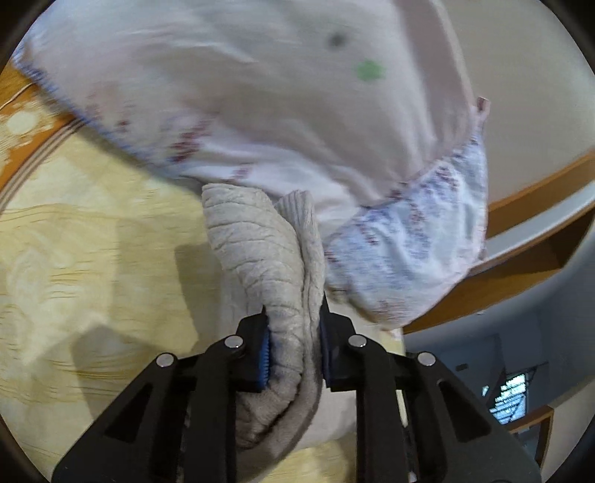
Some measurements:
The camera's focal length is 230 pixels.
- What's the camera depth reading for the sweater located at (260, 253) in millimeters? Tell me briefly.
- The depth is 110 millimetres.
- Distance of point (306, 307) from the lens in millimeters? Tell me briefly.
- 105 millimetres.
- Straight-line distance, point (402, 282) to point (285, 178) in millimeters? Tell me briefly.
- Approximately 272 millimetres.
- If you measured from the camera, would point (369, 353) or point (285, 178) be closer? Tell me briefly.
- I'd say point (369, 353).
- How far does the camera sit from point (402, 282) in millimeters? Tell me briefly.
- Around 356 millimetres.
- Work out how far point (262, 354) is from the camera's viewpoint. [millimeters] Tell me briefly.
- Depth: 75 millimetres.
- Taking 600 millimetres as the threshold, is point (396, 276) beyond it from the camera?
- no
